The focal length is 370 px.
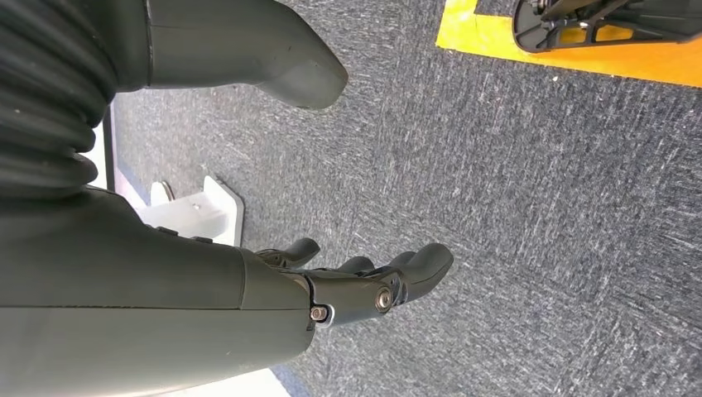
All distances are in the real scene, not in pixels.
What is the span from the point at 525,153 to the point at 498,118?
71mm

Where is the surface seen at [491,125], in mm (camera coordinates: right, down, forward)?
(230, -118, 608)

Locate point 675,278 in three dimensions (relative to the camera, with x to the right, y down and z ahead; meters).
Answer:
(0.419, 0.105, 0.474)

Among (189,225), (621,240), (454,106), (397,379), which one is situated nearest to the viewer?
(621,240)

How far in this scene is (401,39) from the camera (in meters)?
0.701

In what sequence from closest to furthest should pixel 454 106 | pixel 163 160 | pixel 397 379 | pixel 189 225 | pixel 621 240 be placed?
pixel 621 240 < pixel 454 106 < pixel 397 379 < pixel 189 225 < pixel 163 160

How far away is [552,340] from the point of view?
0.586 meters

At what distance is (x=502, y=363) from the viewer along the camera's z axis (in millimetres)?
647

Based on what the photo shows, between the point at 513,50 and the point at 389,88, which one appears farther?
the point at 389,88

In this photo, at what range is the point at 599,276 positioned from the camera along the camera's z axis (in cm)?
53.0

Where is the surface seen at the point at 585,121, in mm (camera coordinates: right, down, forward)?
(331, -107, 519)

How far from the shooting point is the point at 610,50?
19.23 inches

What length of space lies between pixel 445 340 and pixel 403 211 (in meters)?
0.264

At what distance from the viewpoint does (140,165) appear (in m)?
1.786

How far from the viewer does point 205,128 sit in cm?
128.5

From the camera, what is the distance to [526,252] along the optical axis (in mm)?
597

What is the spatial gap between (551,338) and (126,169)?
205.1 cm

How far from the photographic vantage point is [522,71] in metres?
0.566

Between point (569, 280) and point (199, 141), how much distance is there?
1.205 m

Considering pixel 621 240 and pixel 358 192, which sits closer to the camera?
pixel 621 240

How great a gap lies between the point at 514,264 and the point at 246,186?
0.810 m

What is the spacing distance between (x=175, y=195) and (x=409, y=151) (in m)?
1.183

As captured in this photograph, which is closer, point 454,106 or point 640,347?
point 640,347
